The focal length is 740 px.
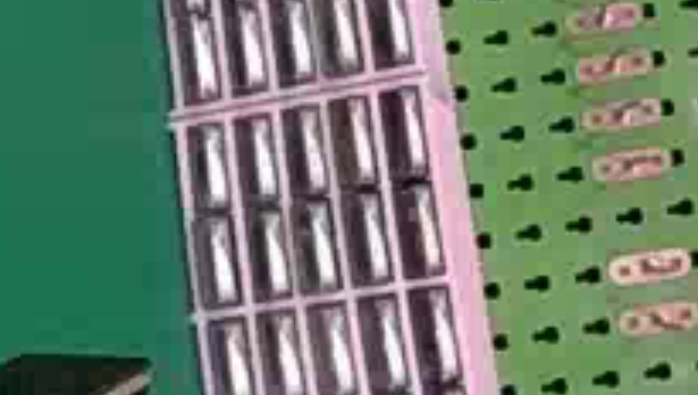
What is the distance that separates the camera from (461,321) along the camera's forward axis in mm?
575

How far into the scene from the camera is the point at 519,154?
713 mm

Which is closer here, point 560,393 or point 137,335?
point 137,335

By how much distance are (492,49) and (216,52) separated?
0.27 meters

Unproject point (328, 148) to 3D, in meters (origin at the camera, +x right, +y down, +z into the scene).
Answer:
(-0.014, -0.040, 0.601)

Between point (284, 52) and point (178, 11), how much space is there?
0.10 m

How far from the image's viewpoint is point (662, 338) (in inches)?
26.33

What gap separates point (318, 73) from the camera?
0.61 metres

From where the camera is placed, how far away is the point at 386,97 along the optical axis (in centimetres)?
59.4

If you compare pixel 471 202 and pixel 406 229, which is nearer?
pixel 406 229

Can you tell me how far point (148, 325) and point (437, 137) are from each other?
0.26 meters

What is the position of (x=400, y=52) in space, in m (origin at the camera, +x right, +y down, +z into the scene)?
(0.042, -0.117, 0.592)

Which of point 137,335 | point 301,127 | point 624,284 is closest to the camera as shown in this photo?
point 137,335

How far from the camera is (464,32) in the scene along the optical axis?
73.3 cm

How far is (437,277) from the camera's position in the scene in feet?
1.89

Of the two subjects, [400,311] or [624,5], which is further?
[624,5]

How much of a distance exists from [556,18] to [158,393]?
0.48m

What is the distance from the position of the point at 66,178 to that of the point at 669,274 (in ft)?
1.68

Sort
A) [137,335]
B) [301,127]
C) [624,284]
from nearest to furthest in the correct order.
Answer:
[137,335]
[301,127]
[624,284]

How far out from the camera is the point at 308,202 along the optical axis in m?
0.61

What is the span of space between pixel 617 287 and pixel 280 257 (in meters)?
0.32

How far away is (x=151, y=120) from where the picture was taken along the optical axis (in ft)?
2.05

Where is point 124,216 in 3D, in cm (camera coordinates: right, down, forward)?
(-15.8, 1.2, 57.2)
